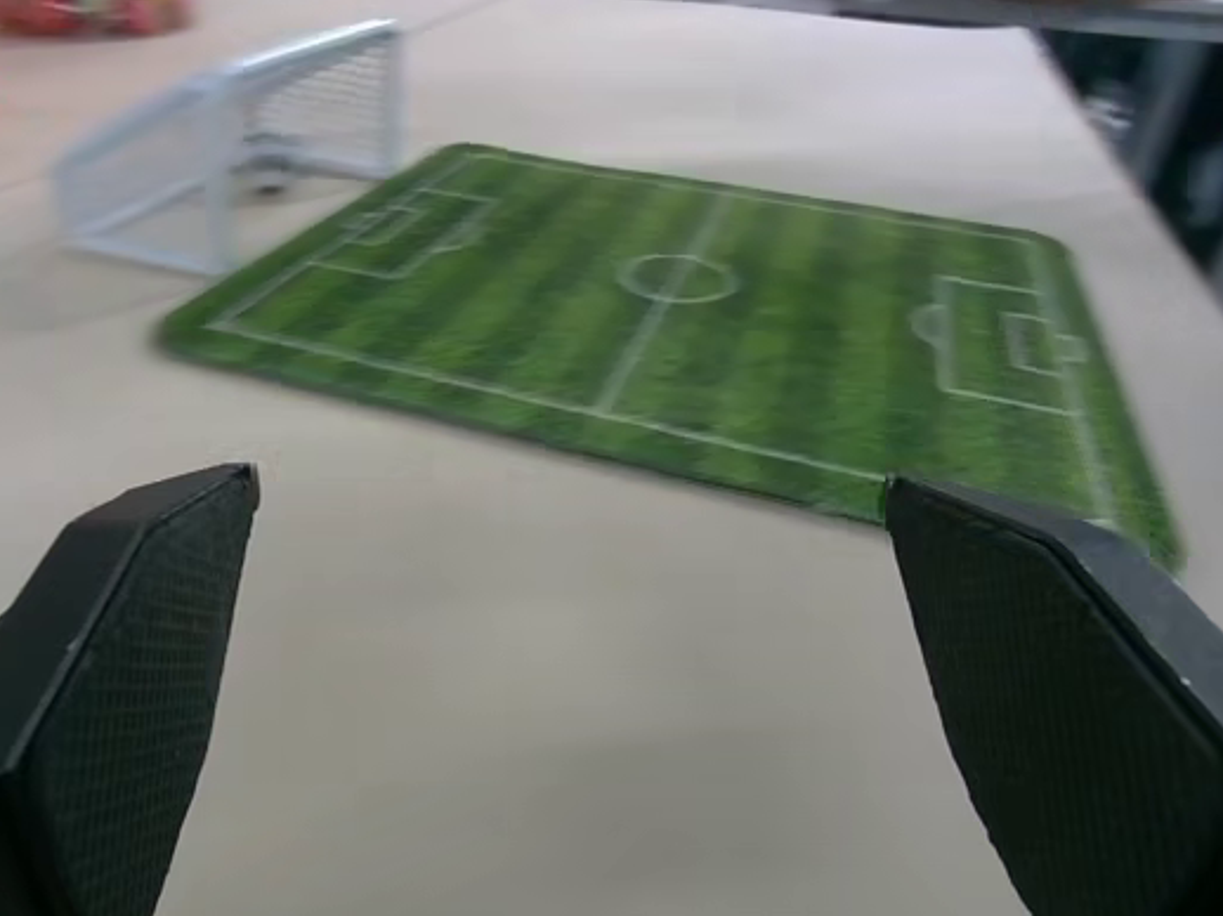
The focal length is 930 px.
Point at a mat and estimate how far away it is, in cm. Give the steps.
Pixel: (697, 315)
Edges: (254, 262), (1130, 406)
Size in the image = √((1130 − 254)² + (406 − 262)²) = 888 px
True size ≈ 23.4 cm
Distance = focal length × true size ÷ size in the image = 930 × 23.4 ÷ 888 = 24.5 cm
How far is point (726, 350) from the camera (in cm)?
23.6
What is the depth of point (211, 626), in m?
0.087
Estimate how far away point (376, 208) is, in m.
0.313
